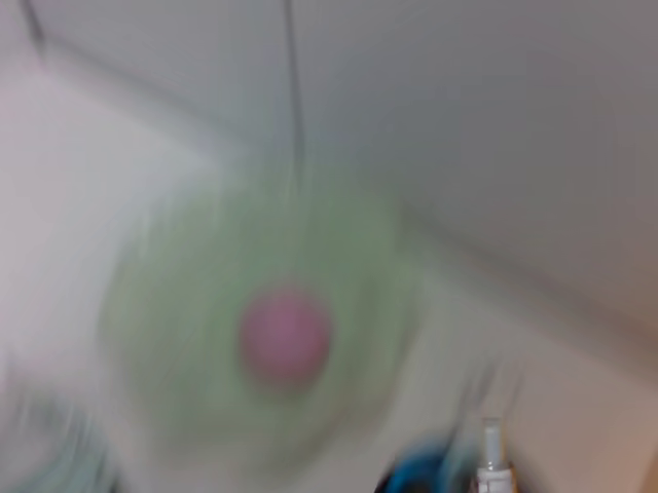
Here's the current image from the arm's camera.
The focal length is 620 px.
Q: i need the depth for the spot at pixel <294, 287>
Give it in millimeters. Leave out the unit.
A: 498
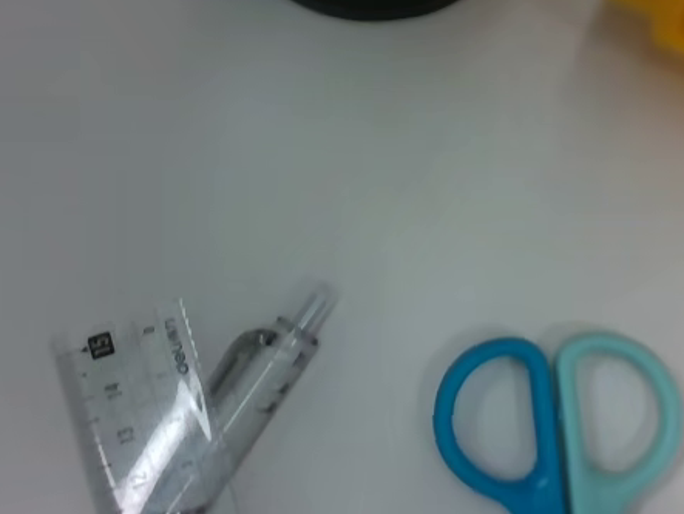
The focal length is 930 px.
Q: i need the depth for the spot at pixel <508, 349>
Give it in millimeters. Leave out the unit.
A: 207
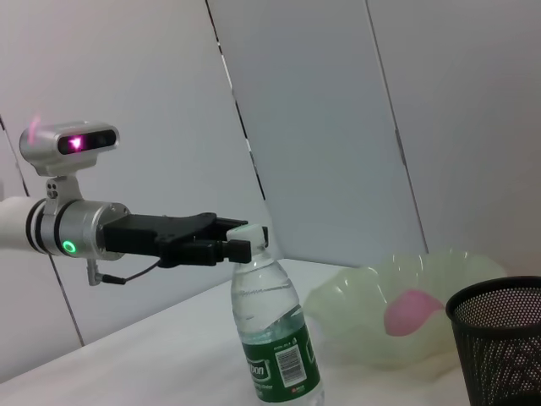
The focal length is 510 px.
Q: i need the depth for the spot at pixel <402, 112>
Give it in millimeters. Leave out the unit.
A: 649
